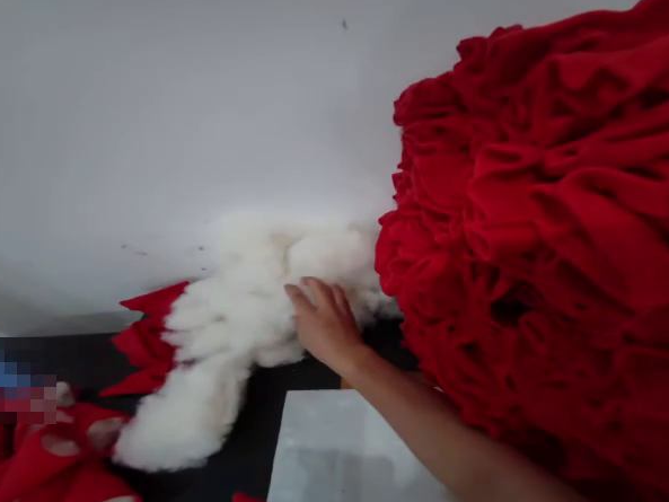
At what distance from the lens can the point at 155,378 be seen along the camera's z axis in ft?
1.876

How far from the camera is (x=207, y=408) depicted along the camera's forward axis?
0.469 meters

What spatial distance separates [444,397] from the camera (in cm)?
28.1

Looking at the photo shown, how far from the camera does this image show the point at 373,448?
1.448 ft

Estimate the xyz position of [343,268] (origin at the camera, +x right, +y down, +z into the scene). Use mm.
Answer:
(13, 34, 500)

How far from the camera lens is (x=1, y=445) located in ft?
1.856

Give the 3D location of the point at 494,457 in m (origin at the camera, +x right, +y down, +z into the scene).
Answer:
(0.114, 0.195, 0.233)

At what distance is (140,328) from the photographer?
2.028ft

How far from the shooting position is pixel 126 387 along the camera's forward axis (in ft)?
1.970

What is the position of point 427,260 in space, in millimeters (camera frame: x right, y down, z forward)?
(77, 11, 293)

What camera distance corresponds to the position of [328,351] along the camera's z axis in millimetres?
365

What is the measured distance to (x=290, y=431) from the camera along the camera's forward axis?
1.607ft
